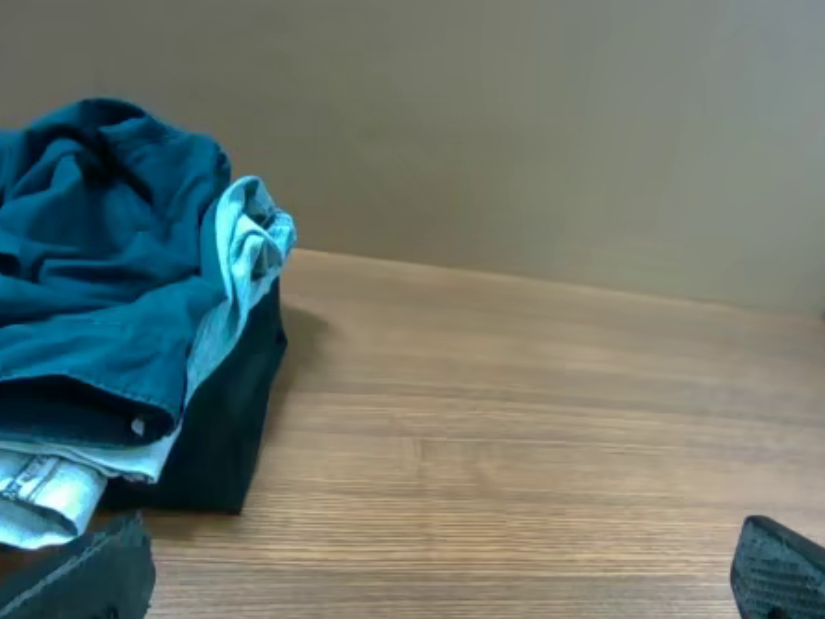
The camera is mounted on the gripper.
Is the cloth at [36, 297] positioned less than 14 cm from the arm's fingertips?
[a] No
[b] Yes
a

